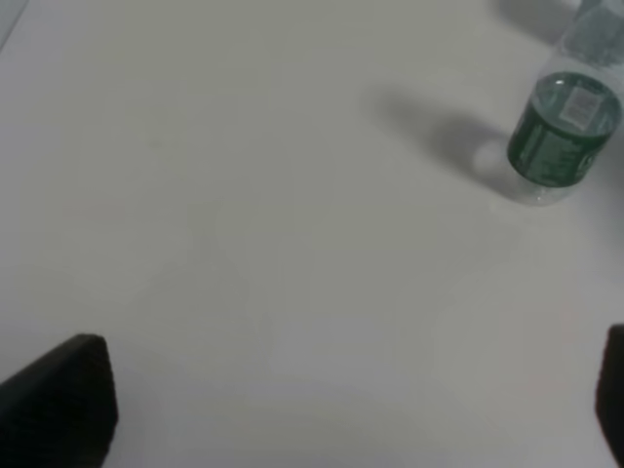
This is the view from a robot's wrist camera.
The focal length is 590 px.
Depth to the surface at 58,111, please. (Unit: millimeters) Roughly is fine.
421 mm
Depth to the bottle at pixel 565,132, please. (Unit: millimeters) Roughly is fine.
346 mm
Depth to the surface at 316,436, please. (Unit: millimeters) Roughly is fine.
292 mm
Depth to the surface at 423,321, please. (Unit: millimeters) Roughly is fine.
339 mm
